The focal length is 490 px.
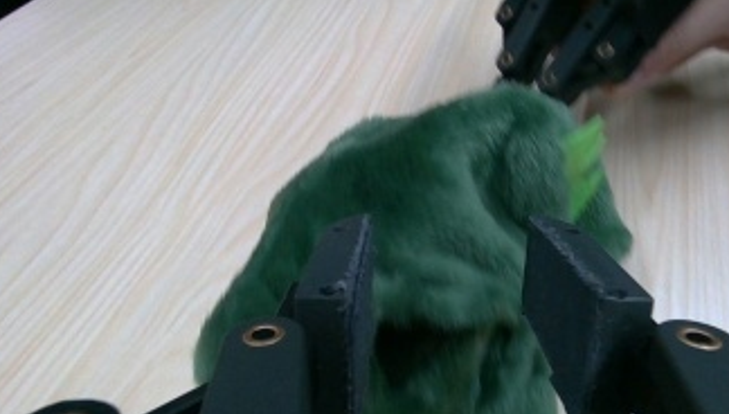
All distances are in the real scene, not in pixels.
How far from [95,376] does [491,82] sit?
0.851 feet

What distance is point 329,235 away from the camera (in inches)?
3.77

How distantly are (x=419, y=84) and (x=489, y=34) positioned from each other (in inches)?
2.89

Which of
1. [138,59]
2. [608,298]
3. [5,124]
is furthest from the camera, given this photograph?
[138,59]

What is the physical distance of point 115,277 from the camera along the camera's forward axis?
24.1 centimetres

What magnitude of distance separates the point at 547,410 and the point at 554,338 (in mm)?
73

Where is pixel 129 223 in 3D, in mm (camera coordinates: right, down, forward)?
(-121, 9, 264)

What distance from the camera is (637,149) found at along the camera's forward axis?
0.247 m

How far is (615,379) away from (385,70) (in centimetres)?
28.5

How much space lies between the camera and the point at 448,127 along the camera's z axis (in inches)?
5.85

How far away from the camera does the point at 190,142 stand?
1.001 feet

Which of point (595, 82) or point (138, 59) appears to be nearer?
point (595, 82)

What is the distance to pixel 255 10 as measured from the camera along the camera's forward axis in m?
0.413

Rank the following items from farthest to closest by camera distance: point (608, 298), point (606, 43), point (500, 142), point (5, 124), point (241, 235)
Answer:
point (5, 124) → point (241, 235) → point (606, 43) → point (500, 142) → point (608, 298)

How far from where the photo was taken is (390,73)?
328 mm

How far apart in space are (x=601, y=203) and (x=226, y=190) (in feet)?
0.626

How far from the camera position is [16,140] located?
0.333 metres

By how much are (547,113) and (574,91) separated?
57 millimetres

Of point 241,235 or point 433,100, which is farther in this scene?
point 433,100

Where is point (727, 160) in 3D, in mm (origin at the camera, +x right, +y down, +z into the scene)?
(186, -24, 233)

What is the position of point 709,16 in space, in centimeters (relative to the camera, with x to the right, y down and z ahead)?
(15.4, -8.5, 20.7)

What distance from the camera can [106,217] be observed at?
27.0 centimetres

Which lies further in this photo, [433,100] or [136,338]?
[433,100]
